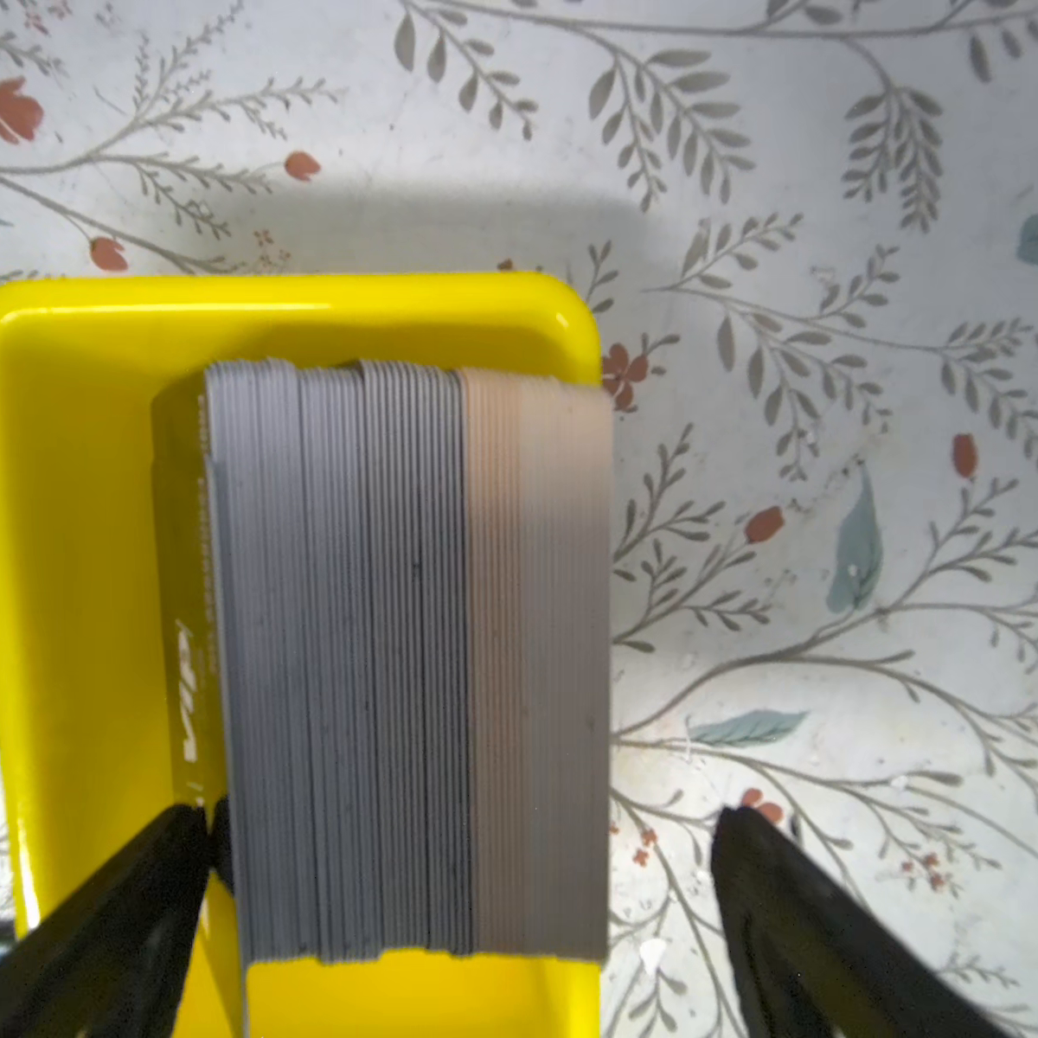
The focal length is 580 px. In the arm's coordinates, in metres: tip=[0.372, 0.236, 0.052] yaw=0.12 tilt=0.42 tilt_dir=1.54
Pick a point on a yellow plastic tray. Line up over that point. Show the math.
Yellow plastic tray: at (70, 351)
Spot straight below the gripper: (460, 732)
Gap right in the picture ≈ -0.062 m
Gap up in the picture ≈ 0.073 m
Picture right, in the arm's axes = (cos(yaw), sin(yaw)) = (cos(0.12), sin(0.12)) = (0.993, 0.120)
Picture up, in the arm's axes = (-sin(yaw), cos(yaw)) = (-0.120, 0.993)
Move = gap right · picture right + gap up · picture up = -0.062 · (0.993, 0.120) + 0.073 · (-0.120, 0.993) = (-0.070, 0.065) m
New position = tip + move = (0.372, 0.236) + (-0.070, 0.065) = (0.302, 0.301) m
Distance to move = √((-0.070)² + 0.065²) = 0.096 m
Lined up before the move (within 0.02 m)? 0.096 ≥ 0.02, so no
